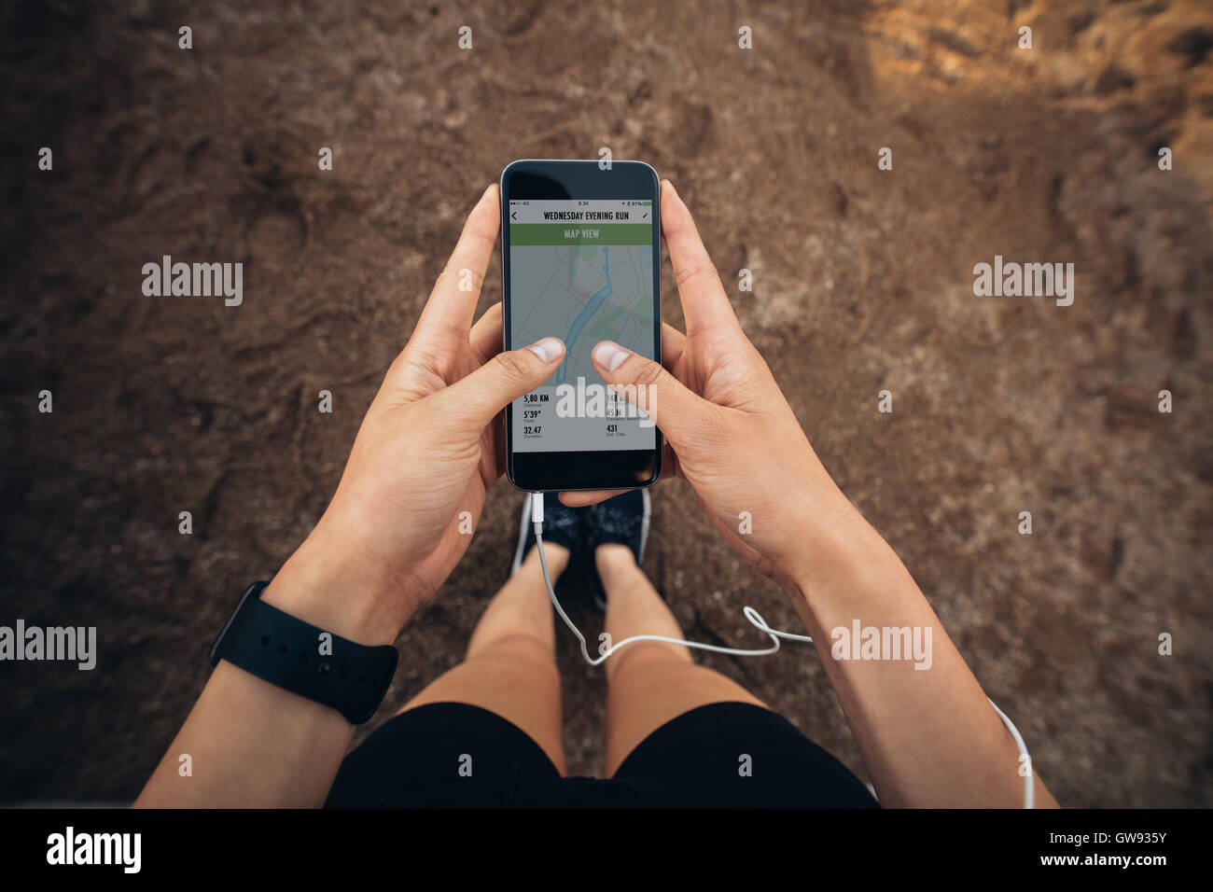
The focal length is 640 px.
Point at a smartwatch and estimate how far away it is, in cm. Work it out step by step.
Location: (306, 658)
Edges: (223, 626), (386, 692)
Size in pixels = sqrt((386 - 223)^2 + (692 - 626)^2) = 176 px
Real size ≈ 6.3 cm
Distance from the camera = focal length * real size / size in pixels = 640 * 6.3 / 176 = 22.9 cm
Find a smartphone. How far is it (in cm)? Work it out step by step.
Location: (581, 306)
Edges: (578, 162), (581, 488)
Size in pixels = sqrt((581 - 578)^2 + (488 - 162)^2) = 326 px
Real size ≈ 14.3 cm
Distance from the camera = focal length * real size / size in pixels = 640 * 14.3 / 326 = 28.1 cm
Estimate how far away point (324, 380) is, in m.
0.392
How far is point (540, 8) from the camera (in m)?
0.411
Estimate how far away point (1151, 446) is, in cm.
41.4
